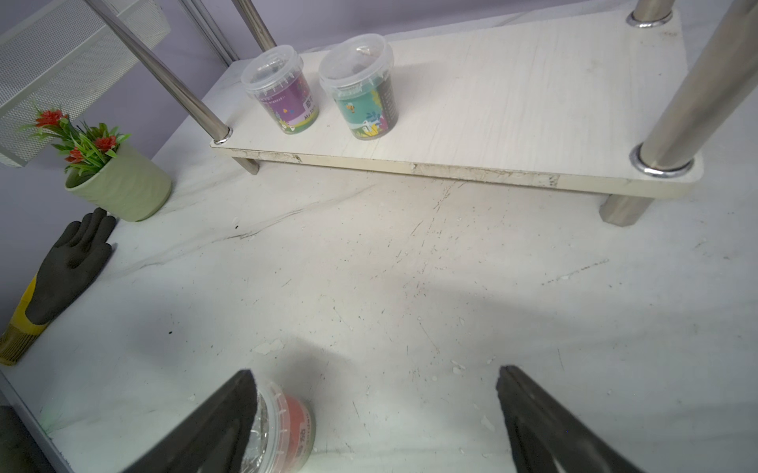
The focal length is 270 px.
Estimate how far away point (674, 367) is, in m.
0.17
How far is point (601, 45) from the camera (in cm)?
24.1
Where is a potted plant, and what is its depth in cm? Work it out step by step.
Location: (114, 178)
Edges: (79, 195), (114, 127)
Span in the image = sqrt((114 - 79)^2 + (195 - 127)^2) = 76 px
Actual span: about 10.6 cm
Distance from the camera = focal length * actual span / span in the image = 270 * 10.6 / 76 = 37.7 cm
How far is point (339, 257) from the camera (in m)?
0.30
